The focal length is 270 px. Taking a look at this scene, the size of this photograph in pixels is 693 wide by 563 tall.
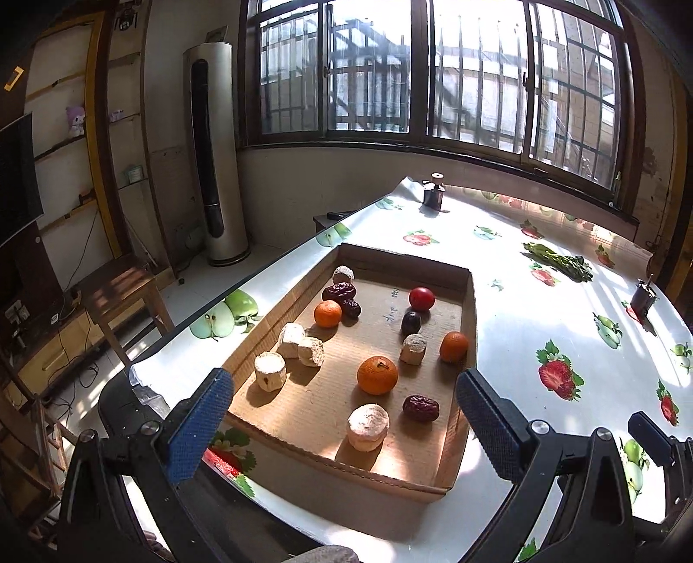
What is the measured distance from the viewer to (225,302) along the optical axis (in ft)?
0.995

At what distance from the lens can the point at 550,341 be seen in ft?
0.884

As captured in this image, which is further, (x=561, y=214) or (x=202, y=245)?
(x=202, y=245)

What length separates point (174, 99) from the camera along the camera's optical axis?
45.72 inches

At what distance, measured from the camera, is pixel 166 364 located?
226 mm

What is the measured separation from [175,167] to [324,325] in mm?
1865

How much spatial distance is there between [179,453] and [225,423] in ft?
0.525

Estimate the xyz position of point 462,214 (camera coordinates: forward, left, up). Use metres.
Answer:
(0.654, -0.319, 0.210)

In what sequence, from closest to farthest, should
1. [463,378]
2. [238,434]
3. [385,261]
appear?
[463,378]
[238,434]
[385,261]

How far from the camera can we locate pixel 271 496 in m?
0.143

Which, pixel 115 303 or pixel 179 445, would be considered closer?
pixel 179 445

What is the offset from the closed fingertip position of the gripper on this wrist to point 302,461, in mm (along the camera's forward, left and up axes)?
(35, 31, -90)

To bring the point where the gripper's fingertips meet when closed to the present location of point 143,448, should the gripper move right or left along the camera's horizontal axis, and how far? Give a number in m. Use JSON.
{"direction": "left", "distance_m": 0.058}

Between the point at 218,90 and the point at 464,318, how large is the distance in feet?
6.236

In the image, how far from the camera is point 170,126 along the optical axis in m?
1.255

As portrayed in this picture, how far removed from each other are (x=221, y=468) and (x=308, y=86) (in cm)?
195.7

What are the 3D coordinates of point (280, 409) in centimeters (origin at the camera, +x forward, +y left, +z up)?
(21.2, 5.7, -10.2)

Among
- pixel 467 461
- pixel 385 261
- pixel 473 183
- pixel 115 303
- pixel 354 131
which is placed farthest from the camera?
pixel 354 131

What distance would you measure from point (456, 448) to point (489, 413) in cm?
11.6

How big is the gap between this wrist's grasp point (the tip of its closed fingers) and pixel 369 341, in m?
0.152

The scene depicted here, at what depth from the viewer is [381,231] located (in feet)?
1.742

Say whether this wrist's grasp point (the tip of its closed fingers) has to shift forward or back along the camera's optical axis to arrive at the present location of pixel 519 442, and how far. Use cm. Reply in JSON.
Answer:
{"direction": "back", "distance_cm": 7.4}

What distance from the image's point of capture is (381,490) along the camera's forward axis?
149 mm

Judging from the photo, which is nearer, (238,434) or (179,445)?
(179,445)

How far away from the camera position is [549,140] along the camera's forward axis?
0.909 m

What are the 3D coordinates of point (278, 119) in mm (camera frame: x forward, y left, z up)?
(1652, 503, 1293)

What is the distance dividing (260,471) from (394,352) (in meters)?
0.172
